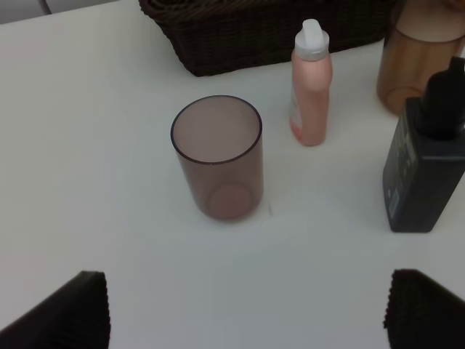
bigger irl out of the translucent brownish-pink cup and the white cap located at (312, 40): the translucent brownish-pink cup
The translation of the translucent brownish-pink cup located at (216, 130) that puts it where the pink bottle located at (312, 67) is, in camera coordinates, is 81 mm right, 52 mm up and 7 mm back.
Considering only the image's vertical axis, the way the translucent brownish-pink cup lies from the white cap located at (312, 40) is down.
Measured against the white cap located at (312, 40), the translucent brownish-pink cup falls to the left in the image.
